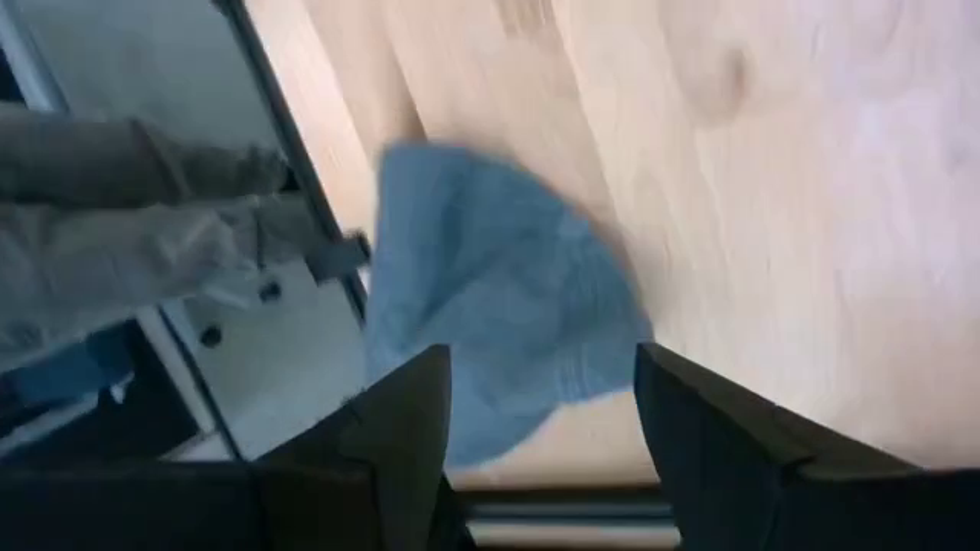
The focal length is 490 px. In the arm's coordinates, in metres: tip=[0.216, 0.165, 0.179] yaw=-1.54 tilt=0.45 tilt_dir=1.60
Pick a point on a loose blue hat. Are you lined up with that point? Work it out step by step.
Loose blue hat: pixel (498, 312)
Going straight down, the gripper lands at: (657, 209)
Gap right in the picture: about -0.070 m
Gap up in the picture: about -0.054 m
Picture right, in the arm's axes = (cos(yaw), sin(yaw)) = (cos(-1.54), sin(-1.54)) = (0.031, -1.000)
Picture up, in the arm's axes = (-sin(yaw), cos(yaw)) = (1.000, 0.031)
Move = gap right * picture right + gap up * picture up = -0.070 * (0.031, -1.000) + (-0.054) * (1.000, 0.031) = (-0.056, 0.068) m
Goal = tip + move = (0.216, 0.165) + (-0.056, 0.068) = (0.160, 0.233) m
Length of the move = sqrt((-0.056)^2 + 0.068^2) = 0.088 m
Lined up (within 0.02 m)? 0.088 >= 0.02, so no
